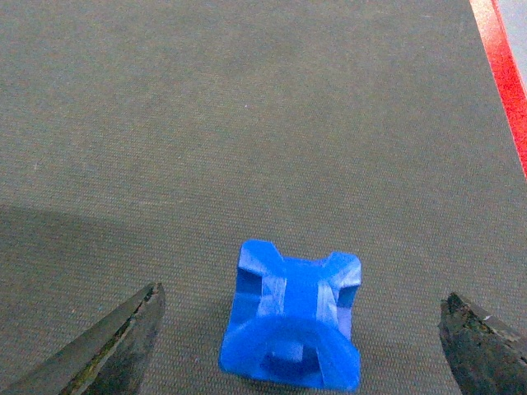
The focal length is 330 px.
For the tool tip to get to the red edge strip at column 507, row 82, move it 18.9 centimeters to the right, 2.0 centimeters up and 21.9 centimeters forward.
